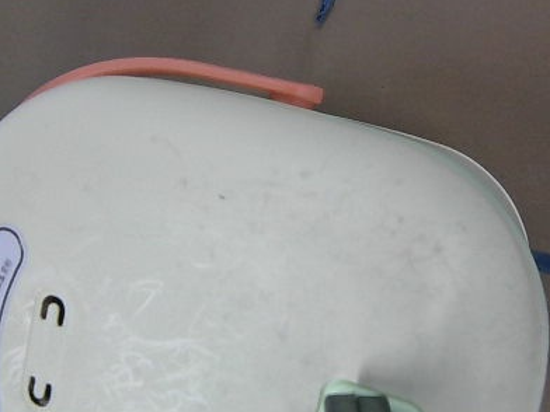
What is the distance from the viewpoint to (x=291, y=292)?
16.1cm

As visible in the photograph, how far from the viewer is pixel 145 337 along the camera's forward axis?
17.7cm

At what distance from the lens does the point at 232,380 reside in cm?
16.9

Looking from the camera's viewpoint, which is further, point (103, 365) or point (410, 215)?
point (103, 365)

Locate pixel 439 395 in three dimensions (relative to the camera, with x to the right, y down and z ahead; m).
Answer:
(0.039, 0.045, 0.153)

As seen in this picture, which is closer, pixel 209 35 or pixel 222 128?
pixel 222 128

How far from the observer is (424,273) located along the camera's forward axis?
5.99 inches

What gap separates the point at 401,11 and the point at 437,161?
180mm

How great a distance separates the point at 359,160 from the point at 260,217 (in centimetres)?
2.9

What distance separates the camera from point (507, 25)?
305mm

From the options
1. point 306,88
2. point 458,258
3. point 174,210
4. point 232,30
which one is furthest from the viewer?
point 232,30

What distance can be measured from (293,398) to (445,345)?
40 millimetres

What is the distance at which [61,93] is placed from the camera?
0.624ft

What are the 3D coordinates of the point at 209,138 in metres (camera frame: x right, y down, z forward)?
(-0.017, -0.018, 0.171)

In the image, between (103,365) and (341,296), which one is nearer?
(341,296)

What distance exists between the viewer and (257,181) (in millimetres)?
164

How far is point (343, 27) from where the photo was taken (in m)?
0.335

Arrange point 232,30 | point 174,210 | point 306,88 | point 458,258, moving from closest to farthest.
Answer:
point 458,258
point 174,210
point 306,88
point 232,30

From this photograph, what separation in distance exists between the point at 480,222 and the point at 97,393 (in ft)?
0.374

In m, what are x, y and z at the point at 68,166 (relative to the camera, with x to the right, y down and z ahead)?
(-0.057, -0.011, 0.184)

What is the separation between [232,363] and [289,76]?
21.3cm

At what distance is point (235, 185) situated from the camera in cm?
16.6

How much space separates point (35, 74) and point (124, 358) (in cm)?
28.3
